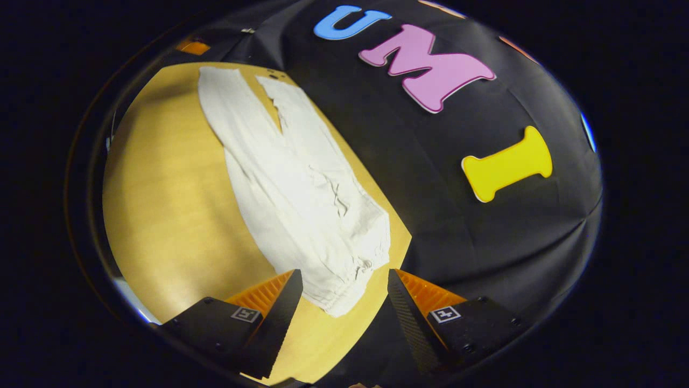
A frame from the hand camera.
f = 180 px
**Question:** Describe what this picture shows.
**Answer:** A fisheye view shows a gripper's two fingers by a white garment lying on a wooden surface, with colorful letters on black fabric beside it.

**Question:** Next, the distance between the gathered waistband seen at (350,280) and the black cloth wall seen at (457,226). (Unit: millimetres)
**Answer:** About 454 mm.

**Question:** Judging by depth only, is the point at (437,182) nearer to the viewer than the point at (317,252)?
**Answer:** No.

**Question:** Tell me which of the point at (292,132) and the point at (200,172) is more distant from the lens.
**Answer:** The point at (292,132).

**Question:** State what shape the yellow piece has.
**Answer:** It is shaped like a capital letter I with wide bars at both ends.

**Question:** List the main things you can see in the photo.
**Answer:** A white garment, a wooden surface, three colorful letters, black fabric and two gripper fingers are in view.

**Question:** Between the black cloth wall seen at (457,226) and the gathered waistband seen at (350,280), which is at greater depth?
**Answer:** The black cloth wall.

